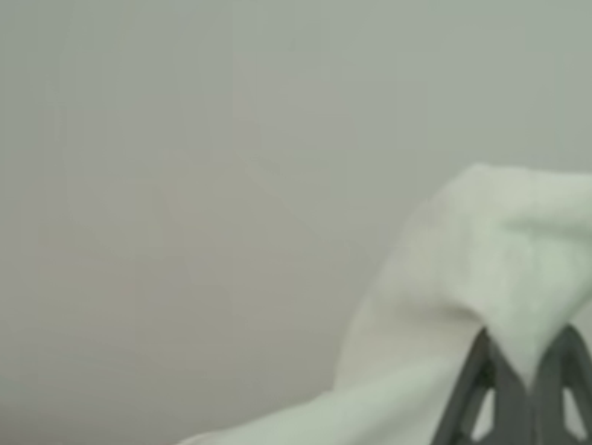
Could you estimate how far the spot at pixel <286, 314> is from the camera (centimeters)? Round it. 29 centimeters
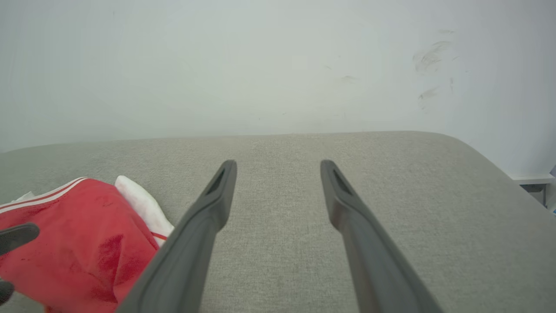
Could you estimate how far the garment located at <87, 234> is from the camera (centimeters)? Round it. 20 centimeters
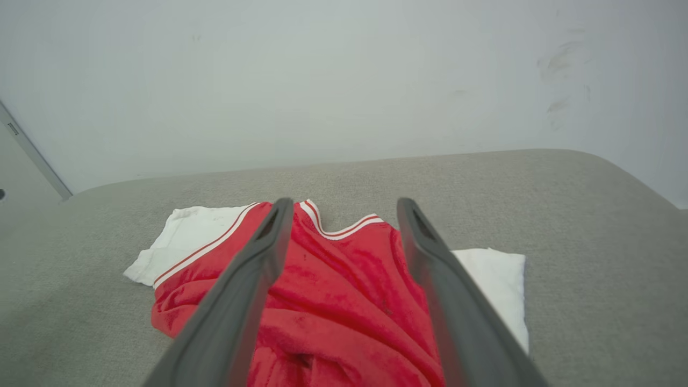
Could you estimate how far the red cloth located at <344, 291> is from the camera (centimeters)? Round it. 22 centimeters
